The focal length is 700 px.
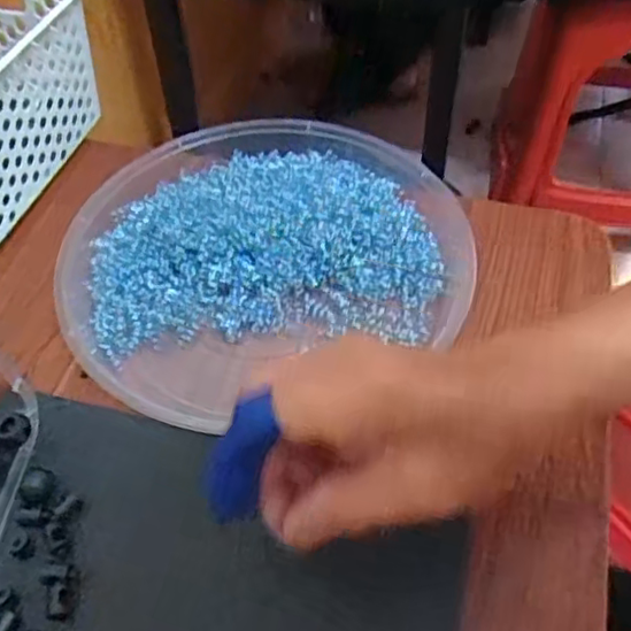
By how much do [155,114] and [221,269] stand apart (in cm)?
66.7

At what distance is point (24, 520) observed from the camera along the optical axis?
0.328m

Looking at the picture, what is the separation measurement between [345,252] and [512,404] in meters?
0.180

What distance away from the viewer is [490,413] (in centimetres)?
25.8

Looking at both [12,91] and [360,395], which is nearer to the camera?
[360,395]

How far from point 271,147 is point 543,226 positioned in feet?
0.610

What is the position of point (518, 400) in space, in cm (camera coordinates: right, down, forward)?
(7.4, 3.1, 26.5)

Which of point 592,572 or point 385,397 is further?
point 592,572

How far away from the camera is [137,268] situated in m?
0.421

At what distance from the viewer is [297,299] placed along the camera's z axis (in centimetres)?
41.4

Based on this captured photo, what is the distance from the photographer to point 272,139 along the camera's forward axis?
0.475 m

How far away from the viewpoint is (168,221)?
429mm

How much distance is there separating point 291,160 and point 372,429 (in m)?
0.258

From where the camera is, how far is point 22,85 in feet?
1.407

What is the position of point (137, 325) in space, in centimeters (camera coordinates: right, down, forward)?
(-10.4, 0.6, 40.6)

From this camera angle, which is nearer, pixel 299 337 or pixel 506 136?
pixel 299 337

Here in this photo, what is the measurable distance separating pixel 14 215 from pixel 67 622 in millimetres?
269

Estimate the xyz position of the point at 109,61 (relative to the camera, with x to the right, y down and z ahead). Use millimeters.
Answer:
(-282, -349, 927)

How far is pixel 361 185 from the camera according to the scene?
446 millimetres

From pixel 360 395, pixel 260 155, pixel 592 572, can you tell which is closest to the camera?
pixel 360 395

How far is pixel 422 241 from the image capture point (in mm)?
428

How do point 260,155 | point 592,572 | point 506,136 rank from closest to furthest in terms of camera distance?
point 592,572 → point 260,155 → point 506,136

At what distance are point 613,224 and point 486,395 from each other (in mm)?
920
